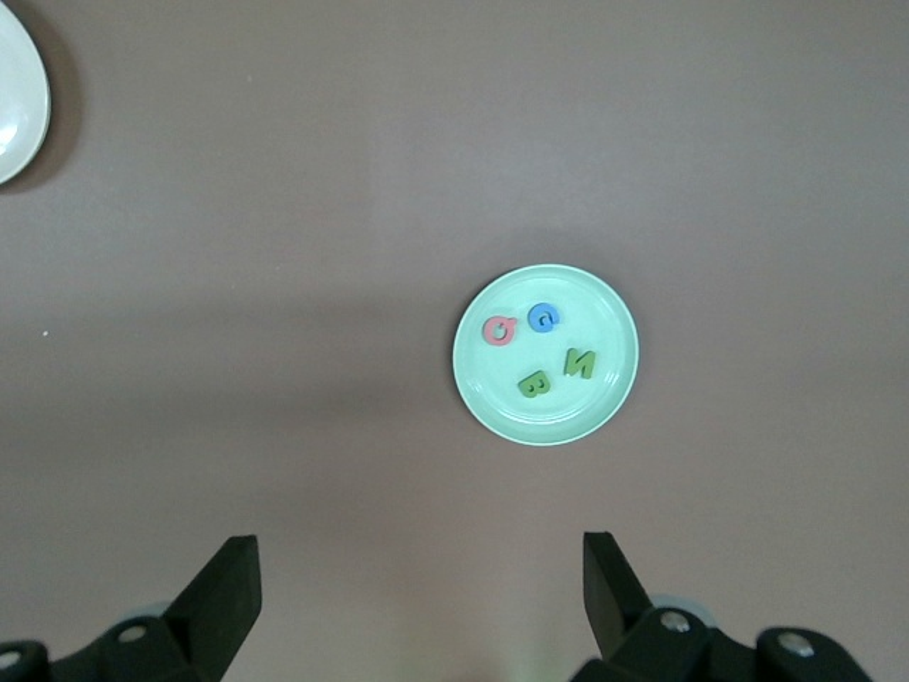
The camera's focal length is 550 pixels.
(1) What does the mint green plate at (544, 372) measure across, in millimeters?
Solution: 198 millimeters.
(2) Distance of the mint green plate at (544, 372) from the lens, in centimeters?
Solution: 60.6 centimeters.
